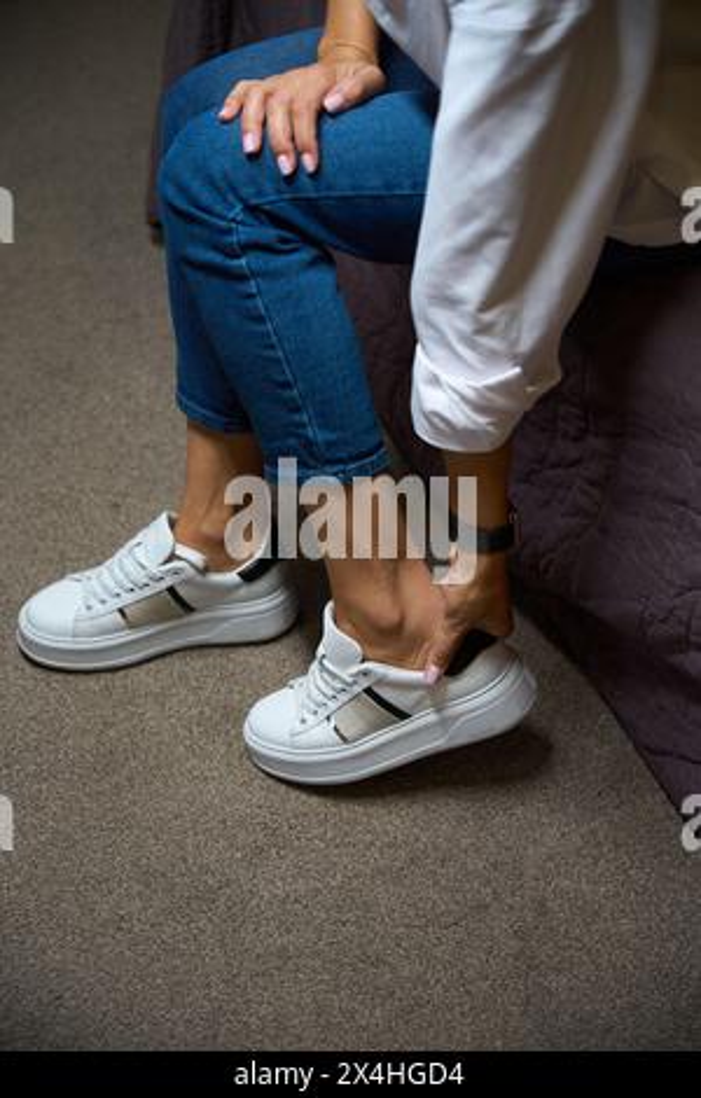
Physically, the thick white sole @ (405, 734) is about twenty-six centimetres in length.
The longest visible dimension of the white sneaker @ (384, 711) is twenty-six centimetres.
